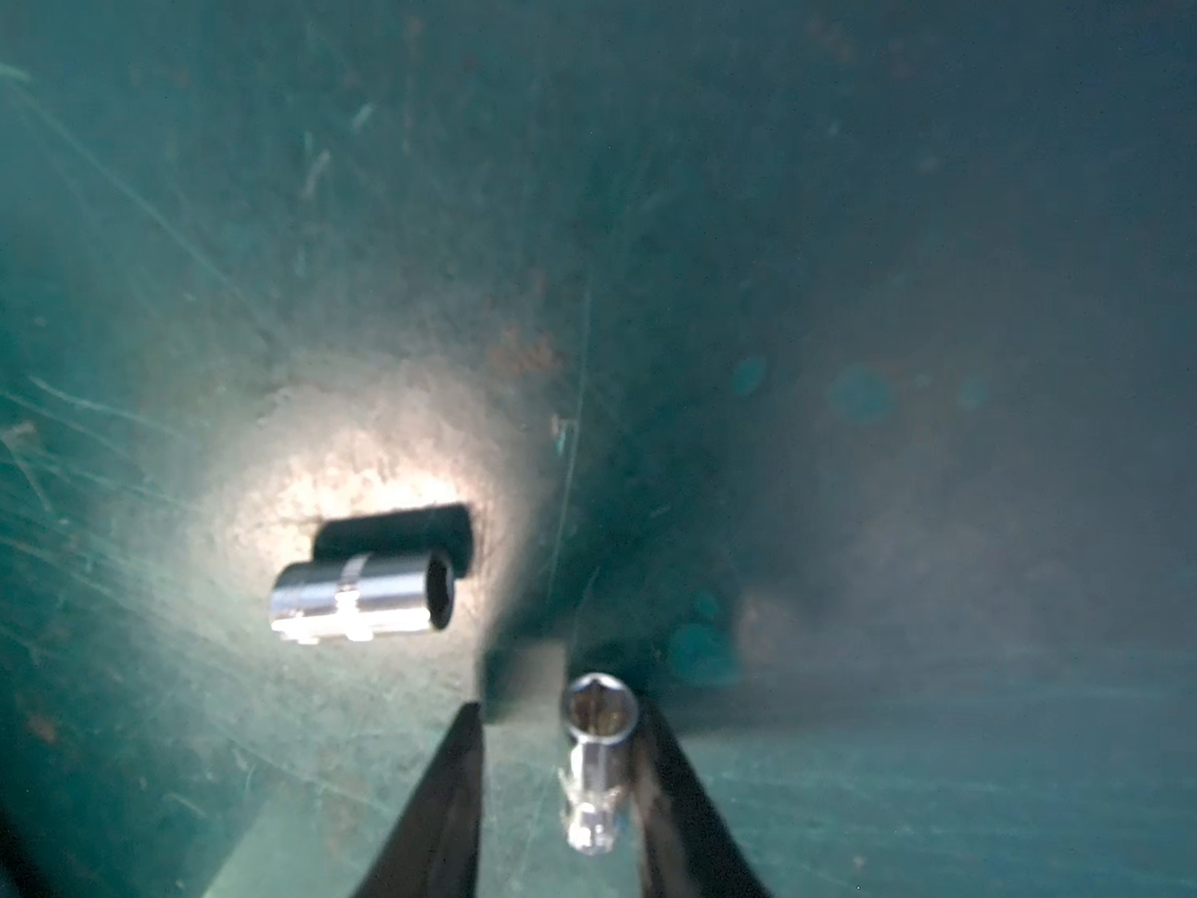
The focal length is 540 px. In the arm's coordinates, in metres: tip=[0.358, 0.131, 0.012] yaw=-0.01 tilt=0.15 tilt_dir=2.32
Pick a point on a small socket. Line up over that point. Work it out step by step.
Small socket: pixel (597, 755)
Going straight down, the gripper lands at: (549, 739)
Offset right in the picture ≈ 0.008 m
Offset up in the picture ≈ 0.009 m (as if seen from straight overhead; perspective puts the point's pixel below the landing spot)
Picture right, in the arm's axes = (cos(yaw), sin(yaw)) = (cos(-0.01), sin(-0.01)) = (1.000, -0.010)
Picture up, in the arm's axes = (-sin(yaw), cos(yaw)) = (0.010, 1.000)
Move = offset right × picture right + offset up × picture up = 0.008 × (1.000, -0.010) + 0.009 × (0.010, 1.000) = (0.008, 0.009) m
Goal = tip + move = (0.358, 0.131) + (0.008, 0.009) = (0.366, 0.140) m
Distance to move = √(0.008² + 0.009²) = 0.012 m
Already lined up (within 0.02 m)? 0.012 < 0.02, so yes
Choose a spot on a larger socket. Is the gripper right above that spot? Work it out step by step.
Larger socket: pixel (363, 604)
Going straight down, the gripper lands at: (549, 739)
Offset right in the picture ≈ -0.027 m
Offset up in the picture ≈ 0.033 m
Picture right, in the arm's axes = (cos(yaw), sin(yaw)) = (cos(-0.01), sin(-0.01)) = (1.000, -0.010)
Picture up, in the arm's axes = (-sin(yaw), cos(yaw)) = (0.010, 1.000)
Move = offset right × picture right + offset up × picture up = -0.027 × (1.000, -0.010) + 0.033 × (0.010, 1.000) = (-0.027, 0.033) m
Goal = tip + move = (0.358, 0.131) + (-0.027, 0.033) = (0.331, 0.164) m
Distance to move = √((-0.027)² + 0.033²) = 0.043 m
Lined up (within 0.02 m)? 0.043 ≥ 0.02, so no
